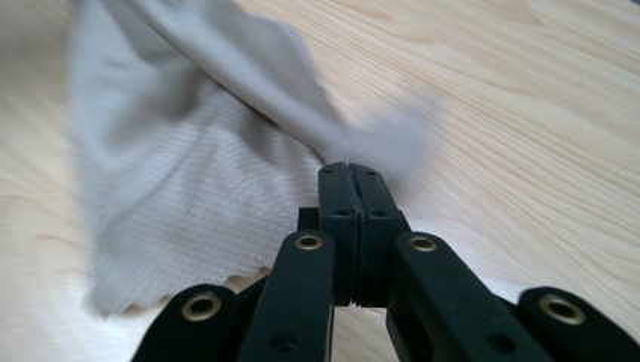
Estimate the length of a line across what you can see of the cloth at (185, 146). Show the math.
Actual size ≈ 13.7 cm
Edge pixels: (76, 159), (349, 128)
Apparent size = √((349 − 76)² + (159 − 128)²) = 275 px
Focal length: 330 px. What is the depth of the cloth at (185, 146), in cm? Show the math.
Distance from the camera = focal length × actual size ÷ apparent size = 330 × 13.7 ÷ 275 = 16.4 cm
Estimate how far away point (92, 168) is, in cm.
15.8
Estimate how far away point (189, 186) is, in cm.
14.4
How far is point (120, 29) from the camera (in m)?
0.182
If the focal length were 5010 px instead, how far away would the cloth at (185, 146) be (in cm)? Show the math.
Distance from the camera = focal length × actual size ÷ apparent size = 5010 × 13.7 ÷ 275 = 249.6 cm
